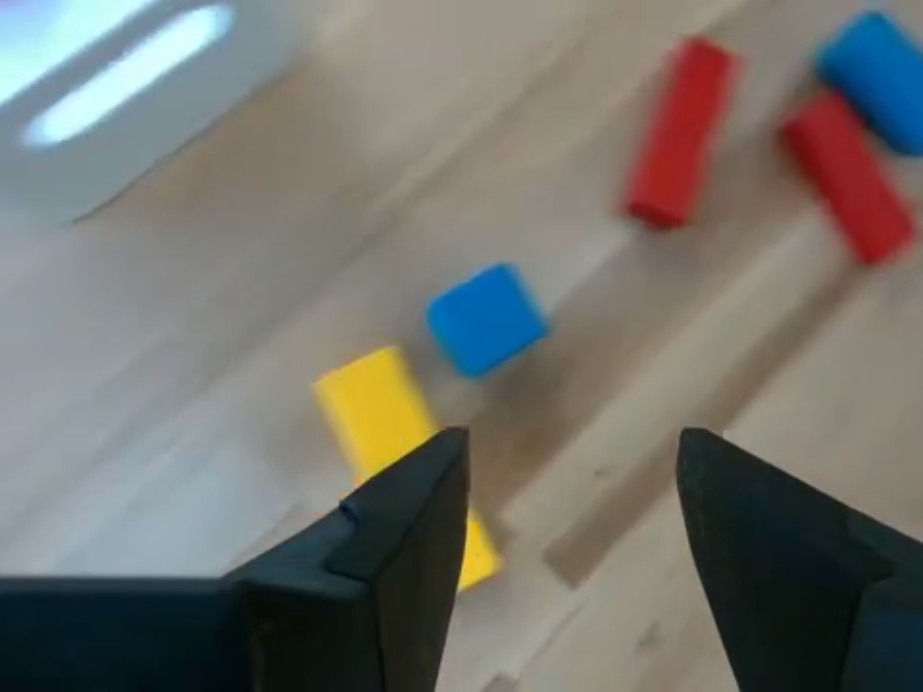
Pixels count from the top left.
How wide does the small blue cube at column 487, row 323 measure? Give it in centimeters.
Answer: 3.5 centimeters
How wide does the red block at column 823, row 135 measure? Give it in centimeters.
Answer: 2.7 centimeters
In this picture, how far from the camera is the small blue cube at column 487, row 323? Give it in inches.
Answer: 8.5 inches
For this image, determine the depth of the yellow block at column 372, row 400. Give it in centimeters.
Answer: 22.4 centimeters
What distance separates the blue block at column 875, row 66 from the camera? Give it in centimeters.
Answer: 26.0 centimeters
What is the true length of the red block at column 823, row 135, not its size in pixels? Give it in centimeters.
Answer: 7.4 centimeters
